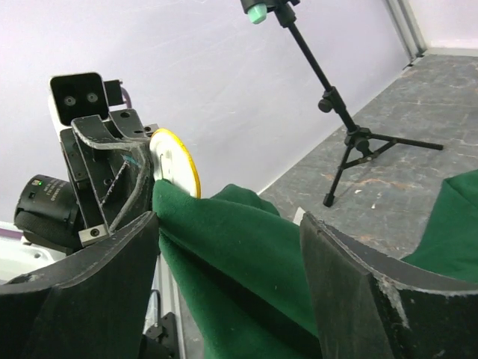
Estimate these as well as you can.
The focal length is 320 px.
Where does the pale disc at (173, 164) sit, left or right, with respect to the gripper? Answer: left
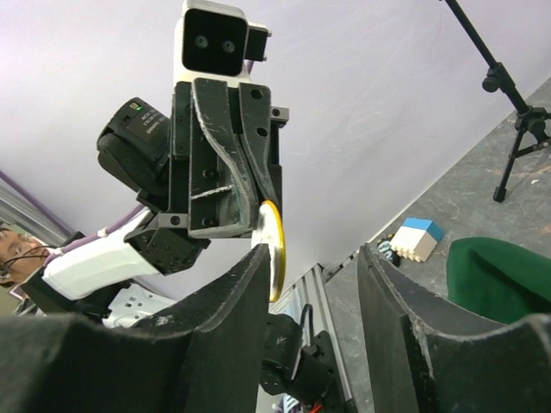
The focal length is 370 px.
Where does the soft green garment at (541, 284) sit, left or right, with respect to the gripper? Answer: right
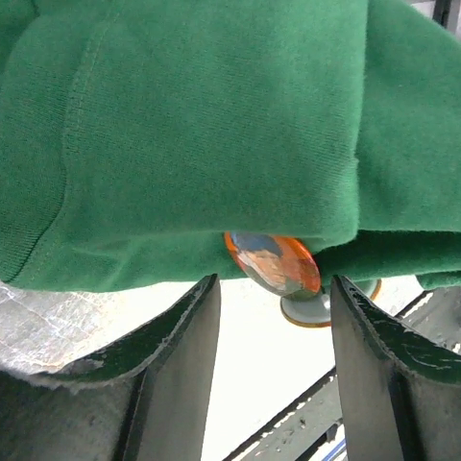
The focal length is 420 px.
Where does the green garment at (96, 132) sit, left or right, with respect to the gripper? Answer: left
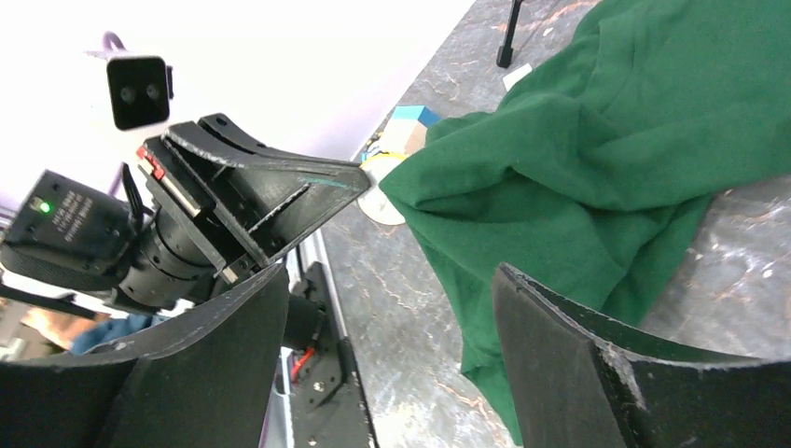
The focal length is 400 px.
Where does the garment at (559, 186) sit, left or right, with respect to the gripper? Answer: right
